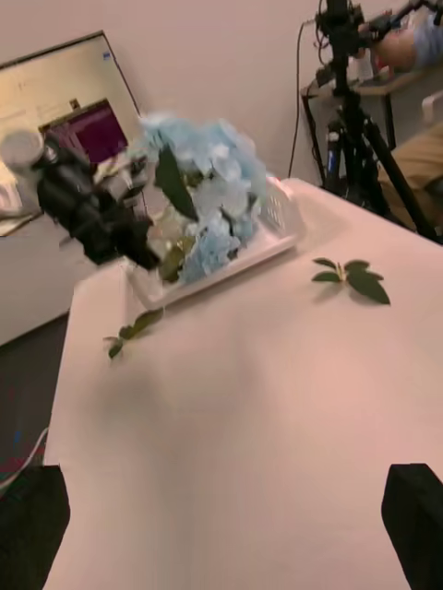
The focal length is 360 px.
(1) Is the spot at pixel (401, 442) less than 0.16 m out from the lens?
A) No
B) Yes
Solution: A) No
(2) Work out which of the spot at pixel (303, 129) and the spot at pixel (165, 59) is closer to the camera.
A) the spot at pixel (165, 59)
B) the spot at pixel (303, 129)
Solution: A) the spot at pixel (165, 59)
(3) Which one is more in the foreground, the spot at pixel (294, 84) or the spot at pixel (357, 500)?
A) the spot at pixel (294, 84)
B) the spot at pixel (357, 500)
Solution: B) the spot at pixel (357, 500)
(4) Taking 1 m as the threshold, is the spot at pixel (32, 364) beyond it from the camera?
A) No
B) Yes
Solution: B) Yes
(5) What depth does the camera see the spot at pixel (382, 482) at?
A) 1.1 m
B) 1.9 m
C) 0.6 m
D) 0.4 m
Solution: D) 0.4 m
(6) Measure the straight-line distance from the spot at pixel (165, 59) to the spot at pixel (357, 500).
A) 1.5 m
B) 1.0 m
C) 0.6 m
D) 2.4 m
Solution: D) 2.4 m
